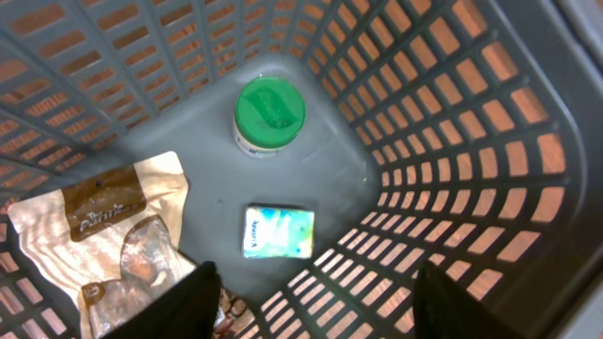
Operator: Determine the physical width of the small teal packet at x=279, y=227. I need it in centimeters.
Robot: Around 5.2 centimeters.
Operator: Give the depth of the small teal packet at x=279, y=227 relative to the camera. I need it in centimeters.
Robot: Around 32.8 centimeters.
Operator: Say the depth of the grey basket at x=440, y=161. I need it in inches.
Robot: Around 11.5 inches.
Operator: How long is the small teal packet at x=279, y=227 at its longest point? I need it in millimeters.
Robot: Around 73 millimeters.
